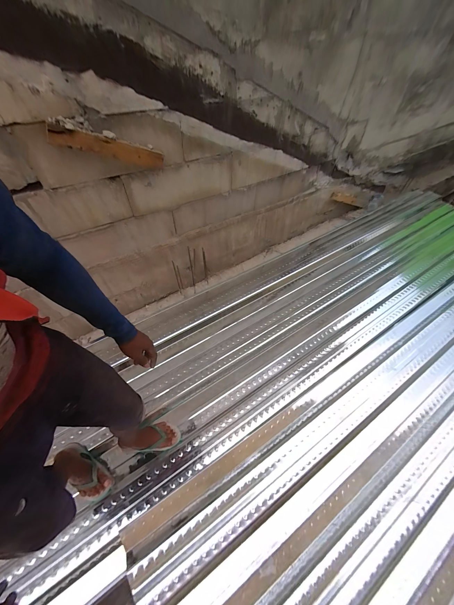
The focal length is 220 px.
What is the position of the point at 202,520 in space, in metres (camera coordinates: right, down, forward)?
(-0.093, 0.830, 0.831)

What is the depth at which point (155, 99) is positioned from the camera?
2.846 feet

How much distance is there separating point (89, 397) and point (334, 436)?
1036 millimetres

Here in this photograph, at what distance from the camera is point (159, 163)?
3.313 ft

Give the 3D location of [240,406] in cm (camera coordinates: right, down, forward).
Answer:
(6.9, 52.5, 110.2)

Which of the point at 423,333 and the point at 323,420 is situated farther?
the point at 423,333

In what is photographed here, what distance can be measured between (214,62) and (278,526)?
1.846 metres

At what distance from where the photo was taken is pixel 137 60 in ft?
2.513

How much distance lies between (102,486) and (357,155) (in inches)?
106.00

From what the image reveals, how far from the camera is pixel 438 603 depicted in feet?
2.422

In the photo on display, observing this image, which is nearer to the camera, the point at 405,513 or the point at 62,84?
the point at 62,84

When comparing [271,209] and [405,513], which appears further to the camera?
[271,209]

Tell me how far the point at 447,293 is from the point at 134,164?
2169 millimetres

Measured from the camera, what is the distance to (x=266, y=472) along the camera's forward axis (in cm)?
94.4

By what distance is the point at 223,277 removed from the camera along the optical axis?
1720 mm

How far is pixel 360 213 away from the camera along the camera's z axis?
2280 mm

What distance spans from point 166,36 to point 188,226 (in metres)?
0.757

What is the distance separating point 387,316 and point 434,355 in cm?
31.0

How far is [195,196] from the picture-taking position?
49.41 inches

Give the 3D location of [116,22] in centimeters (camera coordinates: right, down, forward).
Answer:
(-34.5, -87.3, 68.0)

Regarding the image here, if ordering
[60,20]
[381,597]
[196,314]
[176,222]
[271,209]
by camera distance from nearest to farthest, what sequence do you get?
[60,20] < [381,597] < [176,222] < [196,314] < [271,209]

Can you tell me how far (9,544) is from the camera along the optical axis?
1.516 ft

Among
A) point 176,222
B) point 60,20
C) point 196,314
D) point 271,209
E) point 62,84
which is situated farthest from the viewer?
point 271,209
